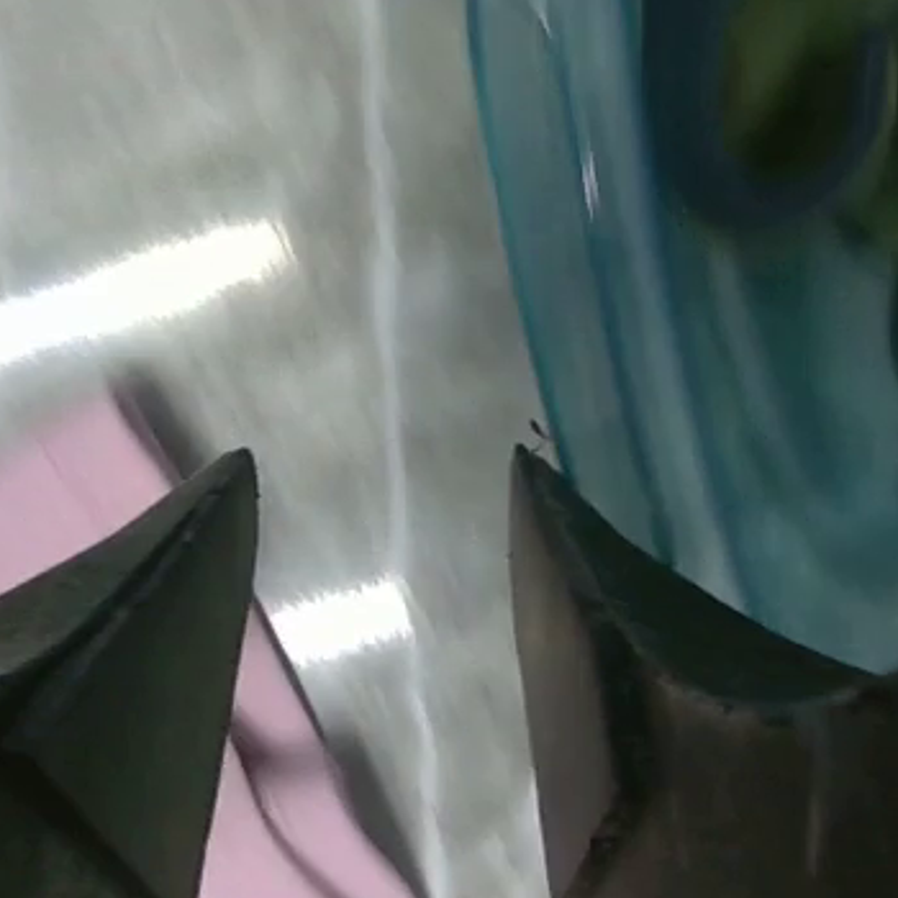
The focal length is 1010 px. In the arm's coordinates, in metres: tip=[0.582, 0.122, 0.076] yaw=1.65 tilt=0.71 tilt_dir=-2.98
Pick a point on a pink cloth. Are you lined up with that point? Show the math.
Pink cloth: at (78, 483)
Where the gripper would land if lowered vertically: (412, 399)
Offset right in the picture ≈ -0.070 m
Offset up in the picture ≈ -0.019 m
Picture right, in the arm's axes = (cos(yaw), sin(yaw)) = (cos(1.65), sin(1.65)) = (-0.079, 0.997)
Picture up, in the arm's axes = (-sin(yaw), cos(yaw)) = (-0.997, -0.079)
Move = offset right × picture right + offset up × picture up = -0.070 × (-0.079, 0.997) + (-0.019) × (-0.997, -0.079) = (0.024, -0.068) m
Target = tip + move = (0.582, 0.122) + (0.024, -0.068) = (0.606, 0.054) m
Distance to move = √(0.024² + (-0.068)²) = 0.072 m
Lined up (within 0.02 m)? 0.072 ≥ 0.02, so no
